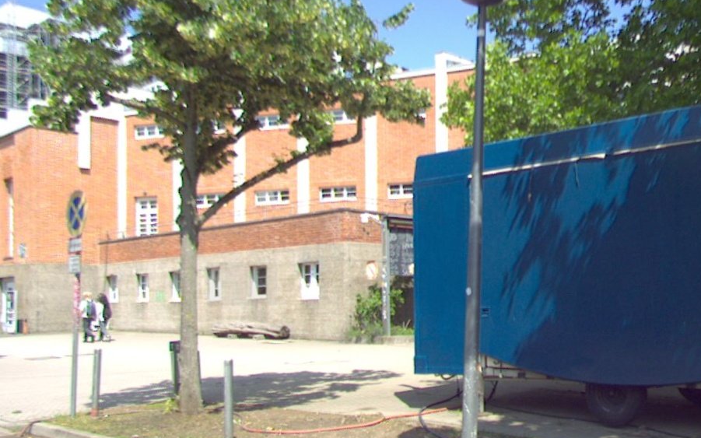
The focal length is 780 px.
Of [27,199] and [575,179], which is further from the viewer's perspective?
[27,199]

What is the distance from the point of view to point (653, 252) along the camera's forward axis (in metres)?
6.85

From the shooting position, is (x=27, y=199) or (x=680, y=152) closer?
(x=680, y=152)

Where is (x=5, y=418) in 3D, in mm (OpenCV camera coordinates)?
(-4905, 2847, 12087)

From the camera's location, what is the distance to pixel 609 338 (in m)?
7.13

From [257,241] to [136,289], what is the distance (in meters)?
9.61

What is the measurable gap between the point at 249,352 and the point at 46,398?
10146 millimetres

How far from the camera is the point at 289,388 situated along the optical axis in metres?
13.8

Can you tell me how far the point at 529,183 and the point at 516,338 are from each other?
1599mm

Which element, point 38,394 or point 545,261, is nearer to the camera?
point 545,261

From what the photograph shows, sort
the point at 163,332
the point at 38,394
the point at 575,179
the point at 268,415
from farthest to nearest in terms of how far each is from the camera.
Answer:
the point at 163,332, the point at 38,394, the point at 268,415, the point at 575,179

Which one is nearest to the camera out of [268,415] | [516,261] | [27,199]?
[516,261]

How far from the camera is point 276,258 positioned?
90.9 feet

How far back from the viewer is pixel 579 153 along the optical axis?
7.58 meters

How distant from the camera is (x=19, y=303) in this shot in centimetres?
3764

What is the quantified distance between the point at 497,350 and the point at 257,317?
20888mm

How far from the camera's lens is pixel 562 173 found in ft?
25.3

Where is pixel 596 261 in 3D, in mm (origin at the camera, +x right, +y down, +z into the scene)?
(2402, 390, 7327)

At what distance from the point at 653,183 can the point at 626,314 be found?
4.02 ft

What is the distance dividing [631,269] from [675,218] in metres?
0.64

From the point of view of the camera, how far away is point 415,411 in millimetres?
9526

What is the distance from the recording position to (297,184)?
35930mm

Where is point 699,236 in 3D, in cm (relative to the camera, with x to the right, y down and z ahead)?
(309, 13, 652)
